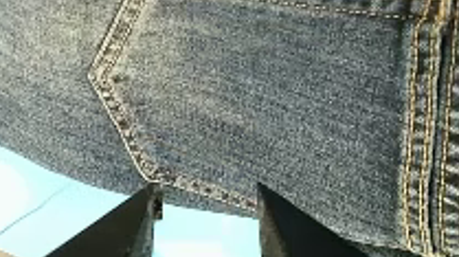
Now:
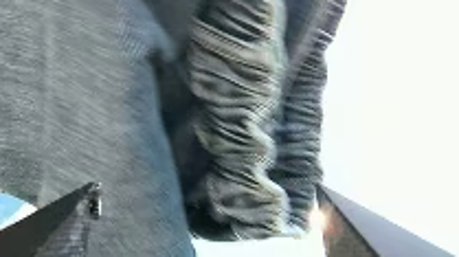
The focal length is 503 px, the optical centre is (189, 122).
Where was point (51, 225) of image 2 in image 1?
on the gripper
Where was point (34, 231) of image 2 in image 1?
on the gripper
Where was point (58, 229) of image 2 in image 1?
on the gripper
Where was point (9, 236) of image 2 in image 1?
on the gripper
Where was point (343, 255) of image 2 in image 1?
on the gripper
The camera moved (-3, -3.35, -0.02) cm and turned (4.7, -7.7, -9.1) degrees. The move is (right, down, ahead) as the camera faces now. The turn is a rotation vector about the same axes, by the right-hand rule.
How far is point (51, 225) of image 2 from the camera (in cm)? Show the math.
Match in image 1: it moves with the camera, so can't triangulate
Depth by eye: about 15.5 cm
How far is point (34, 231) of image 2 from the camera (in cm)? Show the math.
Match in image 1: it moves with the camera, so can't triangulate
Depth by eye: about 14.9 cm
